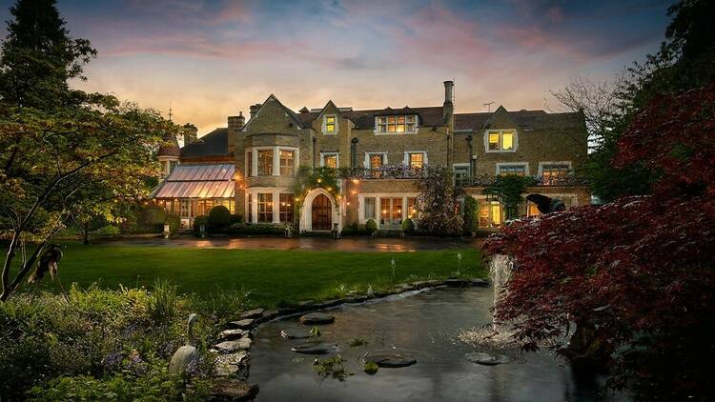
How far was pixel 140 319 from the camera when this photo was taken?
27.8 feet

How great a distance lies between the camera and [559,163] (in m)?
36.0

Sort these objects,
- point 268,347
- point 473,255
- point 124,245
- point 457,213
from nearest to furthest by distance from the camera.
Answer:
point 268,347 < point 473,255 < point 124,245 < point 457,213

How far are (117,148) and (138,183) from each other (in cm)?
160

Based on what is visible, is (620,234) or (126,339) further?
(126,339)

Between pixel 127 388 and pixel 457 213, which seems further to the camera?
pixel 457 213

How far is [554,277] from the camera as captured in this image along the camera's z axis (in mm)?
5613

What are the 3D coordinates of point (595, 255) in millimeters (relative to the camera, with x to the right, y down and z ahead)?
(2575, 593, 5309)

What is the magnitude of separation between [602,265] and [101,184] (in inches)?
359

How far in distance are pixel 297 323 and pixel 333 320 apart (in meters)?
0.71

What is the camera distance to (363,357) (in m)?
7.62

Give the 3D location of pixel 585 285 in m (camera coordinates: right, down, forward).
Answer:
(2.32, 0.86, 4.99)

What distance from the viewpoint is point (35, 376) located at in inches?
229

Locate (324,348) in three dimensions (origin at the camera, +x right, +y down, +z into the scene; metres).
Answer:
(-0.54, 2.42, 8.05)

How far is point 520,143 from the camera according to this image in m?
36.8

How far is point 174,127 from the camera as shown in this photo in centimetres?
809

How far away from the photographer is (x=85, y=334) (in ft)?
24.2

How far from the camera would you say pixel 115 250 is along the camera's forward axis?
22.6 metres

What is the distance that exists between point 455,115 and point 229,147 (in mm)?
20211

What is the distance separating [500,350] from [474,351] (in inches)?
16.9

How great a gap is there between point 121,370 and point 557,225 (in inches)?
226

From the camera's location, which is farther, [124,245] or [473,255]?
[124,245]

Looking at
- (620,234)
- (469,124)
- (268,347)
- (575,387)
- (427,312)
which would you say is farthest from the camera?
(469,124)
